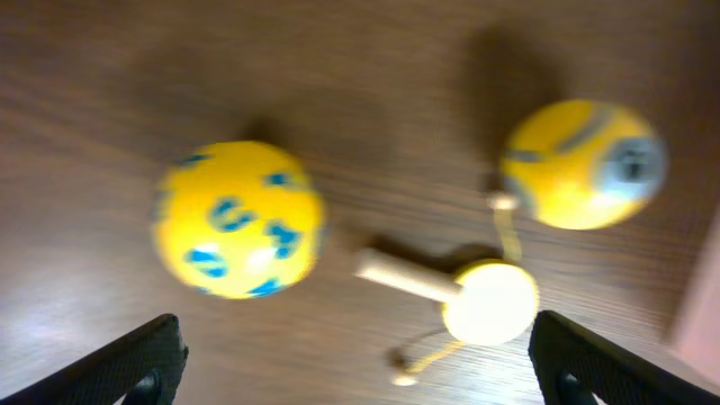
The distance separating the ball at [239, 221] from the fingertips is two inches.
